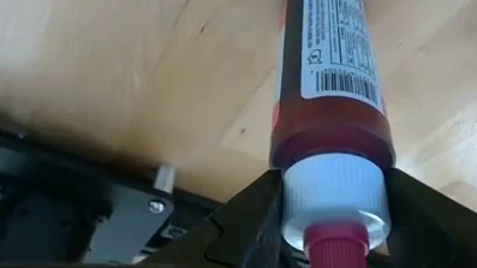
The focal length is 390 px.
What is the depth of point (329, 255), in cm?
8.6
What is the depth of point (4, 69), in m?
0.180
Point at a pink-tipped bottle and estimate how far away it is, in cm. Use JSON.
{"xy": [331, 140], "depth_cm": 9.9}
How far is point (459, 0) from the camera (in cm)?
15.3
